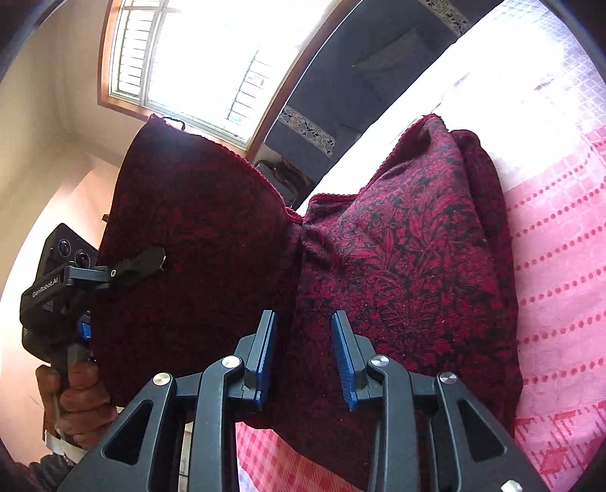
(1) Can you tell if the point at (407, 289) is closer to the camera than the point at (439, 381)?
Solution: no
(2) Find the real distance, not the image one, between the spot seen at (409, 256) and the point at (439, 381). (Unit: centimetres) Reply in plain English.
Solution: Somewhere around 7.7cm.
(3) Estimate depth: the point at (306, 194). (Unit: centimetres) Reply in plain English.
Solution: About 136.9cm from the camera.
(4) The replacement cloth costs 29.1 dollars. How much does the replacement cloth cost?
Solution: The replacement cloth costs 29.1 dollars.
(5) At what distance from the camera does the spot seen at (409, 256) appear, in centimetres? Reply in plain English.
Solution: Approximately 12.4cm.
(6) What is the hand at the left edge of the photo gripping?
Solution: The handle of a black gripper device
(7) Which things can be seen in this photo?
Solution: A patterned cloth, a bed-like surface with a pink and white cover, a window, gripper jaws, and a hand holding another gripper device are in view.
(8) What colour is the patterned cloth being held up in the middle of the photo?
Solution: Dark red and black
